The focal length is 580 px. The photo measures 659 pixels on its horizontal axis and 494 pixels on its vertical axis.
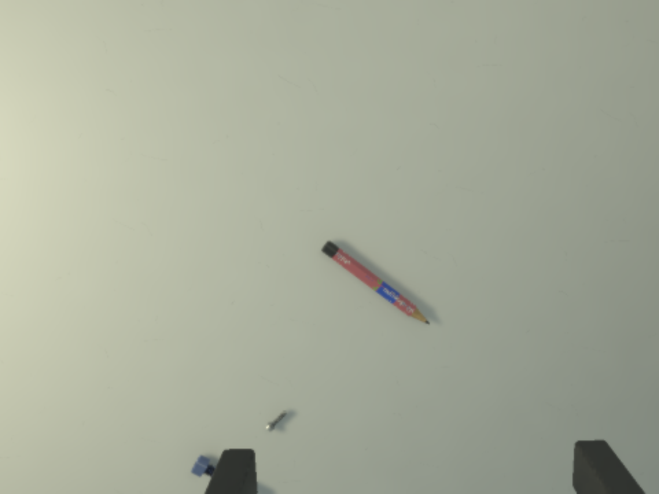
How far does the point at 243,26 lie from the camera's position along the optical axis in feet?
1.33

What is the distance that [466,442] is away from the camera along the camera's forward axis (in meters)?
0.47

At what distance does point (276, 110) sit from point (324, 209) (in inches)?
3.11

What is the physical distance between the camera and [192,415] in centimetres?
47.9

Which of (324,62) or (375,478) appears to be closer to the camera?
(324,62)

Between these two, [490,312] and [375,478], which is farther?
[375,478]

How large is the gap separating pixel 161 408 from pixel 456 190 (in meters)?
0.29

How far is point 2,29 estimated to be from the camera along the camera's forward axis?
1.370ft

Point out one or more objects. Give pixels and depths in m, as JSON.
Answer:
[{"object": "bolt", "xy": [275, 421], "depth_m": 0.470}, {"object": "pencil", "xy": [372, 280], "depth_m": 0.433}]

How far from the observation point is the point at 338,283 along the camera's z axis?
0.45m

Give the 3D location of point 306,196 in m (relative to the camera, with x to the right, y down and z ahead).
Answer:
(-0.017, -0.037, 0.431)

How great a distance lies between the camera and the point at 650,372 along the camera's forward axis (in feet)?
1.46

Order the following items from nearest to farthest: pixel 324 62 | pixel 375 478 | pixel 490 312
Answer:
pixel 324 62 < pixel 490 312 < pixel 375 478

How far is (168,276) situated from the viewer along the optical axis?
1.484 ft

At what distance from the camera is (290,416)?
0.47 meters

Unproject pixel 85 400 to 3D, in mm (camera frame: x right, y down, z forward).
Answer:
(-196, 123, 481)

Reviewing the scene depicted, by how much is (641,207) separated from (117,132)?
389 mm

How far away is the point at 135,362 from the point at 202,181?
0.515 feet
